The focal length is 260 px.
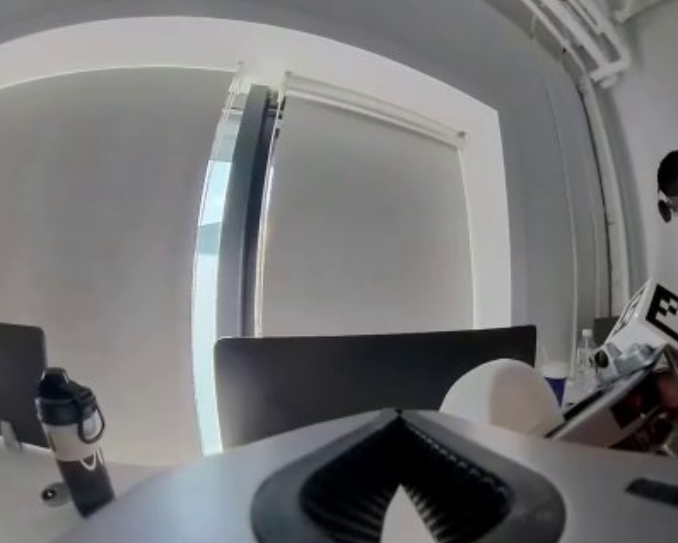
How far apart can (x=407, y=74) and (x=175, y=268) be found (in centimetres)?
84.6

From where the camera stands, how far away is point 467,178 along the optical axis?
902 millimetres

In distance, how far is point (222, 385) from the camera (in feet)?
1.35

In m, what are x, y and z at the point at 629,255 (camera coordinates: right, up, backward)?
(1.733, 0.137, -0.960)

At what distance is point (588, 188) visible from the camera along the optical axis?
3.254ft

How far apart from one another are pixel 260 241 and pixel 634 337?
727mm

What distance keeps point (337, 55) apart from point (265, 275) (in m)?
0.66

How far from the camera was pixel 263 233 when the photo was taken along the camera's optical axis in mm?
684

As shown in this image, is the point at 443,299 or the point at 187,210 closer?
the point at 187,210

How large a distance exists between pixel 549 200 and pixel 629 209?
1086 mm

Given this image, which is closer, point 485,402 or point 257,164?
point 485,402

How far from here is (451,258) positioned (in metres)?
0.83

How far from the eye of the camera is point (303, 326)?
0.68m

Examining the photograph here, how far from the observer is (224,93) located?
0.67 metres

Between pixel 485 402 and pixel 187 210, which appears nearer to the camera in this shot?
pixel 485 402

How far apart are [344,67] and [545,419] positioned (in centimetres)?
93.4

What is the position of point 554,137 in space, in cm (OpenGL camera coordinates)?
(101.5, 69.7, -91.7)

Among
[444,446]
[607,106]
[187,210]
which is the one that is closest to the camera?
[444,446]

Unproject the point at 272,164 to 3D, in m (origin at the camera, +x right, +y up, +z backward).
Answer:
(-0.193, 0.298, -0.714)

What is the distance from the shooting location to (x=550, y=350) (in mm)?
761

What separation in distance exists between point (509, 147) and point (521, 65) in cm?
71.0

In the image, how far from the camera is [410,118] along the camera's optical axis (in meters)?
0.85

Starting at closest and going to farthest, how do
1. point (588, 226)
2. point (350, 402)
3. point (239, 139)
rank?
point (350, 402) → point (239, 139) → point (588, 226)
